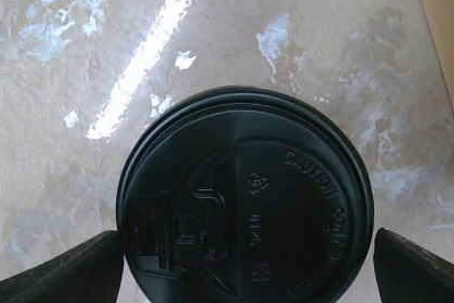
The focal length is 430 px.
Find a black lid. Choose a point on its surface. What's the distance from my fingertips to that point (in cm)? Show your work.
Where the fingertips would meet: pixel (247, 240), depth ≈ 14.9 cm
Black lid: pixel (246, 208), depth ≈ 13.7 cm
Forward = object depth - fingertip depth = 13.7 - 14.9 = -1.2 cm
Right of the fingertips ≈ 0.0 cm
Down from the fingertips ≈ -1.2 cm
Distance = √(forward² + right² + down²) = √((-1.2)² + 0.0² + (-1.2)²) = 1.7 cm
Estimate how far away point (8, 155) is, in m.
0.241
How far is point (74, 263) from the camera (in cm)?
11.0
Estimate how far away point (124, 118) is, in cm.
23.4
